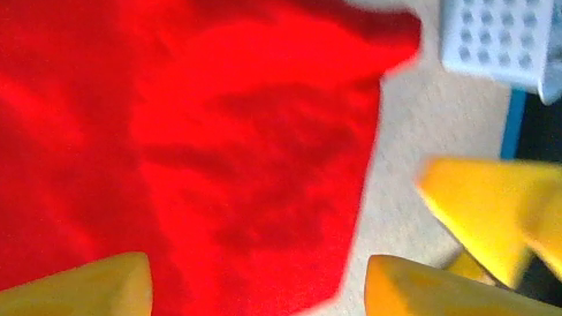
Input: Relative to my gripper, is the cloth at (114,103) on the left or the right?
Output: It's left for the cloth at (114,103).
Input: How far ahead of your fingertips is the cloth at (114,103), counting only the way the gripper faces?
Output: Estimated 9.0 cm.
